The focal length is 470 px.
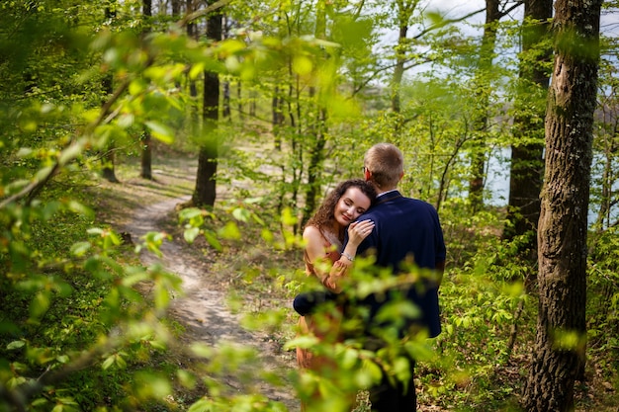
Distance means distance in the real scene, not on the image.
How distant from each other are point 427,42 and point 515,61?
5.30 feet

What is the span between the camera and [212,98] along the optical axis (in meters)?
12.9

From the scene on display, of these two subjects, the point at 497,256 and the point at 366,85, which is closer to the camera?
the point at 497,256

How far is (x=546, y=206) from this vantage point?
4270 mm

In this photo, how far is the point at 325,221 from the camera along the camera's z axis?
327 cm

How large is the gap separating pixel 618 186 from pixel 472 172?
8.30 feet

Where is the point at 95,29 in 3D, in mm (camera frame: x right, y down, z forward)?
(-2248, -1859, 4945)

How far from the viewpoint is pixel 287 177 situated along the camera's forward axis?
41.5 ft

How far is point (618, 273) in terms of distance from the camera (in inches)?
203

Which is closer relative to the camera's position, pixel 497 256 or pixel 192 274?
pixel 497 256

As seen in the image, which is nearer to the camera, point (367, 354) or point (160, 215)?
point (367, 354)

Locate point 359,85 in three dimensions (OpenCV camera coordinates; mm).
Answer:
(1172, -2832, 11055)

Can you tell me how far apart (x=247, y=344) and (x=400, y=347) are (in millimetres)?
5538

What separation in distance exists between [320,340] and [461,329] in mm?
4112

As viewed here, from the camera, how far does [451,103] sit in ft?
21.2

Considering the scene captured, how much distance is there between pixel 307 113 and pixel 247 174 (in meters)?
1.98

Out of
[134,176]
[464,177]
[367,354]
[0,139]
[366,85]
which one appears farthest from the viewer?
[134,176]

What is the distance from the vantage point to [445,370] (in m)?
4.69

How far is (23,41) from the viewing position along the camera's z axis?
2.28 metres

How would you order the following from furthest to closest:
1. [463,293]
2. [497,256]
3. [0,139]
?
1. [497,256]
2. [463,293]
3. [0,139]

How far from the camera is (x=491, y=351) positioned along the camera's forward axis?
452 centimetres

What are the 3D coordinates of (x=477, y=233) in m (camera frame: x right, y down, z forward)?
(3.16, 0.52, 8.88)

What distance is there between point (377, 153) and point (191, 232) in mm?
2112
